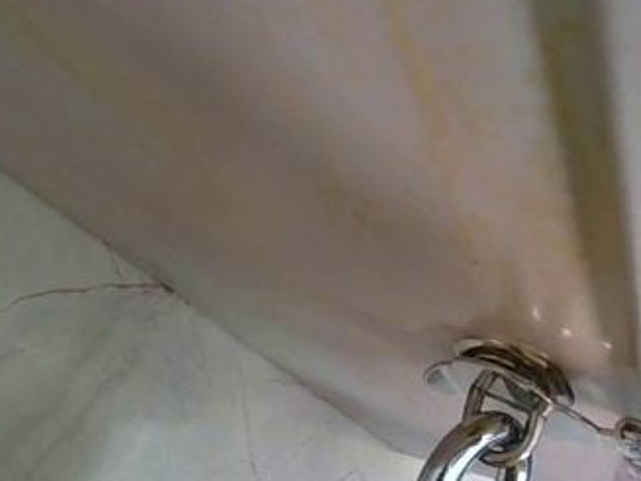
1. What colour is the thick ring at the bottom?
The thick ring is silver.
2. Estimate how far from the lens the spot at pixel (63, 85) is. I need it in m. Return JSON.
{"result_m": 0.073}
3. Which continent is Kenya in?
Kenya is in Africa.
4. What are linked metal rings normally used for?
They are normally used to join or hang things together.
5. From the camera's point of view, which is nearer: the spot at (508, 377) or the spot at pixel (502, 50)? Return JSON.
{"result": "spot at pixel (502, 50)"}
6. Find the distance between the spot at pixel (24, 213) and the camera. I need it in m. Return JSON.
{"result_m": 0.095}
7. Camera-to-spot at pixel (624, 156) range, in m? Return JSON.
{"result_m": 0.053}
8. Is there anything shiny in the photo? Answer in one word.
Yes
